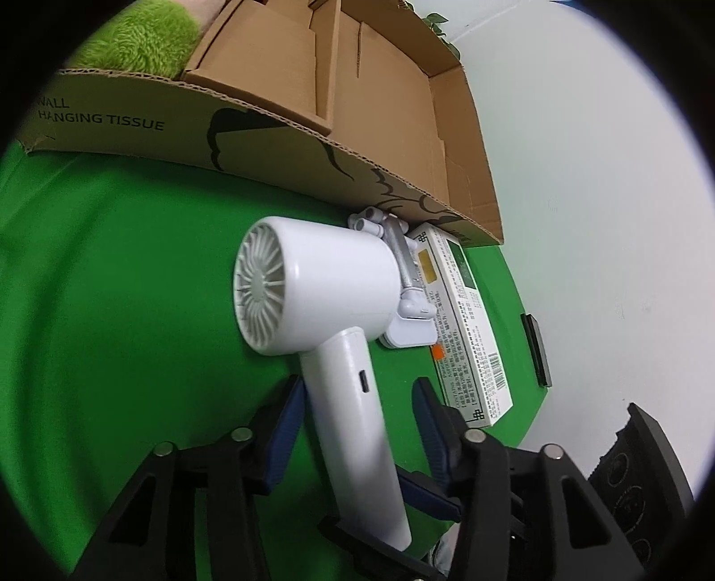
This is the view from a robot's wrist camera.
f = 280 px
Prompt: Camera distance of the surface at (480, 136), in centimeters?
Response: 30.4 centimeters.

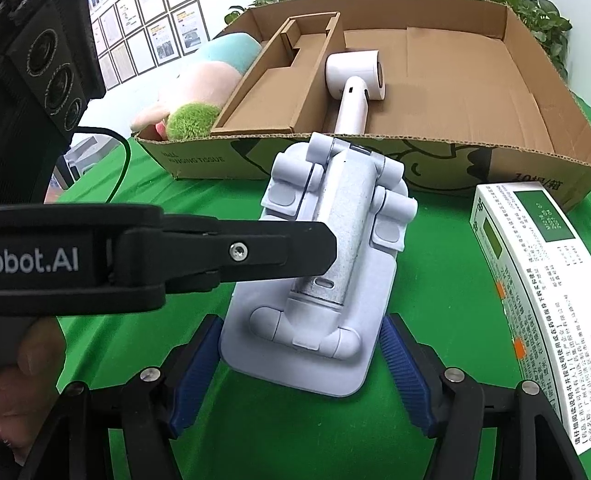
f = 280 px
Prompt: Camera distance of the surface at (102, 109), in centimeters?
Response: 199.8 centimeters.

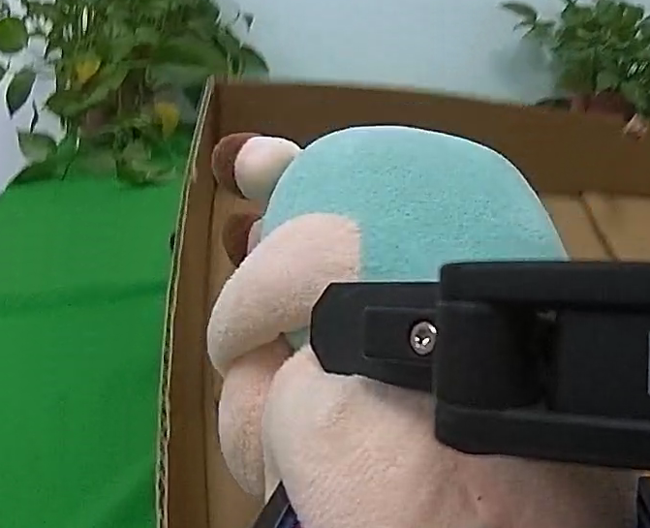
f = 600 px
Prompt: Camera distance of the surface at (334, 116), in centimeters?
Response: 34.7 centimeters.

